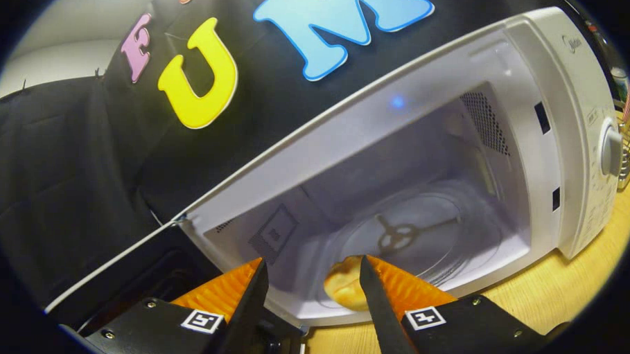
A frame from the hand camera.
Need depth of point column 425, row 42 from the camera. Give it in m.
0.320 m or so.
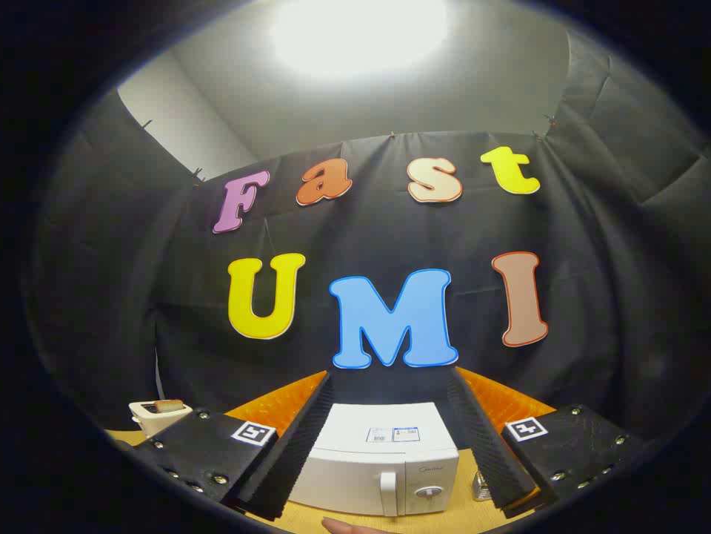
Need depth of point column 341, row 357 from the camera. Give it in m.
0.609 m or so.
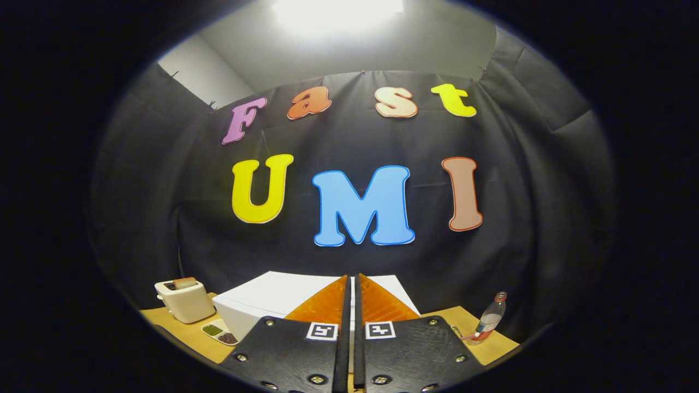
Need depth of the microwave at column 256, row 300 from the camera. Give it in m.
0.275 m or so.
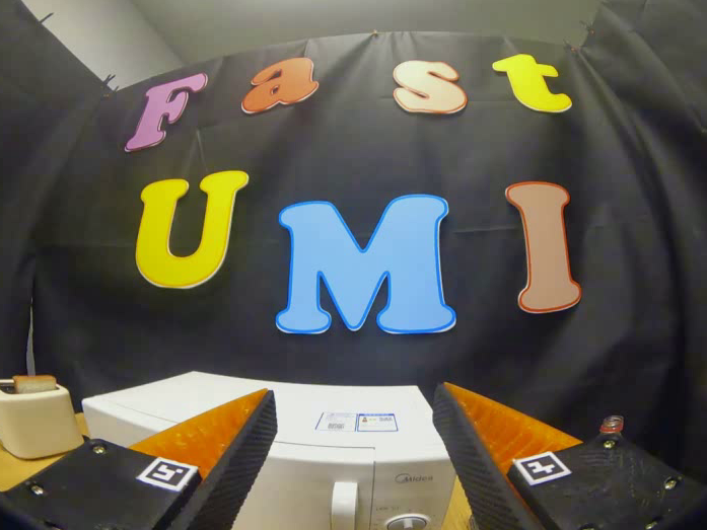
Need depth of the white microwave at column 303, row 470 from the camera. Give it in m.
0.242 m or so.
